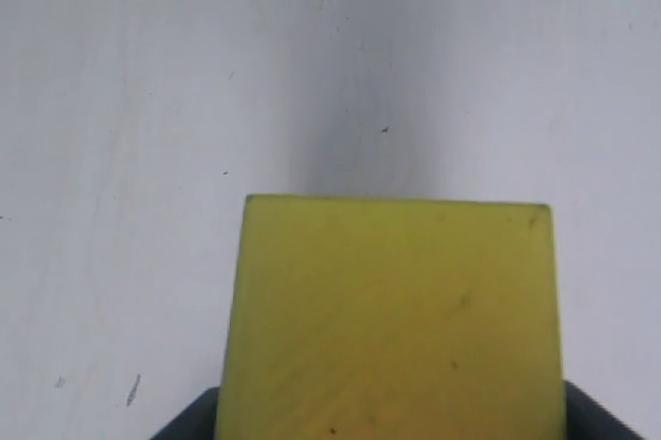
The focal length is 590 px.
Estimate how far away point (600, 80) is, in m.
0.316
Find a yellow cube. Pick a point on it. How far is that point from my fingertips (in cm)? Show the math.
Where the fingertips would meet: at (388, 429), depth ~ 12.0 cm
Yellow cube: at (391, 393), depth ~ 9.9 cm
Forward = object depth - fingertip depth = 9.9 - 12.0 = -2.1 cm
Right of the fingertips ~ 0.0 cm
Down from the fingertips ~ -1.2 cm
Distance = sqrt(forward**2 + right**2 + down**2) = sqrt((-2.1)**2 + 0.0**2 + (-1.2)**2) = 2.4 cm
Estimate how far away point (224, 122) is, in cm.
30.3
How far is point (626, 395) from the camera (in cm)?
27.3
